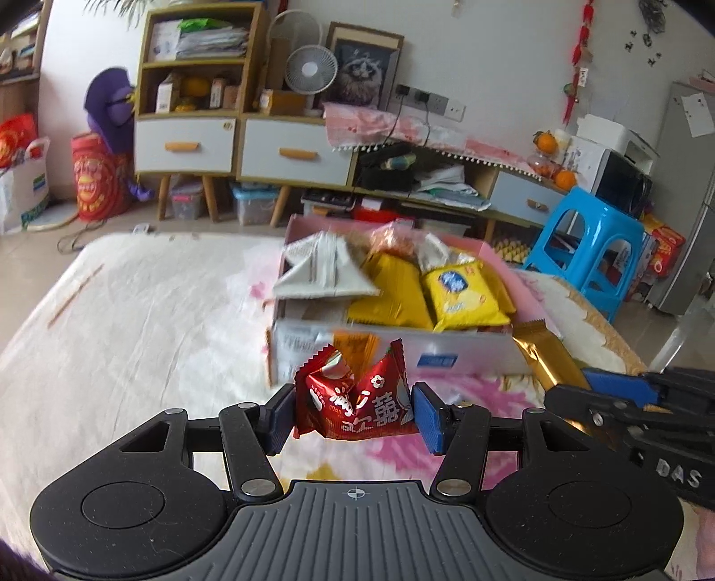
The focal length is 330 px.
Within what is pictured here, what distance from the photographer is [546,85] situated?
3.615 ft

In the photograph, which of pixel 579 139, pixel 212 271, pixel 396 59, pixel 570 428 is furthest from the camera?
pixel 579 139

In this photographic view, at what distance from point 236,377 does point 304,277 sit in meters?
0.09

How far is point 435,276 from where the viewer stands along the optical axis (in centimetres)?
31.1

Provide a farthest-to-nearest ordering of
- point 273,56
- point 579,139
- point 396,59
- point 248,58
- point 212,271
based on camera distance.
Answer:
point 579,139
point 396,59
point 273,56
point 248,58
point 212,271

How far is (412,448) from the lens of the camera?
20.8 centimetres

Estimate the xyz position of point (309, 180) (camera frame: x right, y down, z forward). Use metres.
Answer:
(-0.163, -0.431, 1.051)

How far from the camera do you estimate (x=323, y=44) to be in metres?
0.94

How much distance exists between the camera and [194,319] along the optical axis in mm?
267

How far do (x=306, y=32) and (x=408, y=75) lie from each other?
43.8cm

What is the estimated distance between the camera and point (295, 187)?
3.630ft

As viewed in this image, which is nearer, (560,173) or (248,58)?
(248,58)

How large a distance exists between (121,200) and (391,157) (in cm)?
104.6

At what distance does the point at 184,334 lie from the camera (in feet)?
0.82

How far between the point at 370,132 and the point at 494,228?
756 millimetres

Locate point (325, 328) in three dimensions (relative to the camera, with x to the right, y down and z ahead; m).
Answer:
(-0.022, 0.012, 0.219)

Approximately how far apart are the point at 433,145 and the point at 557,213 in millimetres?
554

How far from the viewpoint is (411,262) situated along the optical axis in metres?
0.34

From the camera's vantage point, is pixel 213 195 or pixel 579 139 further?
pixel 579 139

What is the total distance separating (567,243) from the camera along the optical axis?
51.87 inches

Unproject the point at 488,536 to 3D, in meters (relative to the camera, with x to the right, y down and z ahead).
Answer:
(0.022, 0.039, 0.045)

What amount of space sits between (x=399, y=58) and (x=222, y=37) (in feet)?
2.25

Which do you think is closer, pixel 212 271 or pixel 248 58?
pixel 212 271
